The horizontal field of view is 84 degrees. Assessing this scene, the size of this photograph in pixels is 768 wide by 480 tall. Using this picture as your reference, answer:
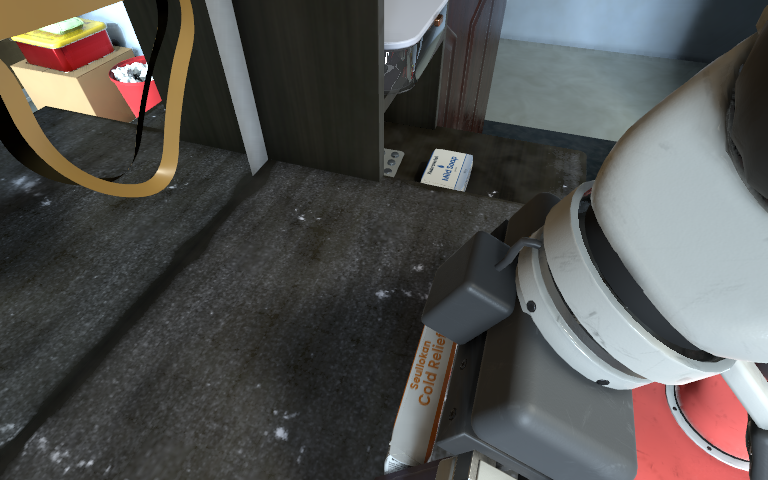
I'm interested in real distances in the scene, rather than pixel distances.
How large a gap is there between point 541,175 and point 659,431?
16.01 inches

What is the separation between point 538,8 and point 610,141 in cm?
118.5

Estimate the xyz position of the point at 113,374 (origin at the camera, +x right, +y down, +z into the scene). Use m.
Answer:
(-0.202, 0.101, 0.318)

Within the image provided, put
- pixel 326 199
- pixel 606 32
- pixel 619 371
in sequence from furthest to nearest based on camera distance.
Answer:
1. pixel 606 32
2. pixel 326 199
3. pixel 619 371

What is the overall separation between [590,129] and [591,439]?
7.063 feet

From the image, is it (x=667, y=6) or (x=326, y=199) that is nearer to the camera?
(x=326, y=199)

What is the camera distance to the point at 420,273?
0.39m

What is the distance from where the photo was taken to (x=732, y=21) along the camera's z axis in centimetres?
234.3

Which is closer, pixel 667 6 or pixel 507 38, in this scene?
pixel 667 6

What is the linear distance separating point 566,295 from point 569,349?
0.78 inches

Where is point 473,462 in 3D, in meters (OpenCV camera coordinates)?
(0.031, 0.077, 0.147)

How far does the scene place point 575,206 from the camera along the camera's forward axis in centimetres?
13.5

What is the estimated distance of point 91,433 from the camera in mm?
288

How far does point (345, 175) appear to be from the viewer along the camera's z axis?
491 mm

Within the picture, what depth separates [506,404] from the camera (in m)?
0.13

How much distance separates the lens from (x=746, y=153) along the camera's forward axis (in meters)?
0.10

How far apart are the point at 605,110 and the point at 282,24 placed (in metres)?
2.15

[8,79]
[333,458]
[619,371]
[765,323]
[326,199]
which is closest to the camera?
[765,323]

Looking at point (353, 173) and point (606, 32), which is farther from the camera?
point (606, 32)

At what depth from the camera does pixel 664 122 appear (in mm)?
115

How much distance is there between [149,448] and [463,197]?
0.35 metres

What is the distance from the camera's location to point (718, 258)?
0.11m

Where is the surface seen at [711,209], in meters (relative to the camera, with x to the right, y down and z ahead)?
(0.083, -0.008, 0.107)
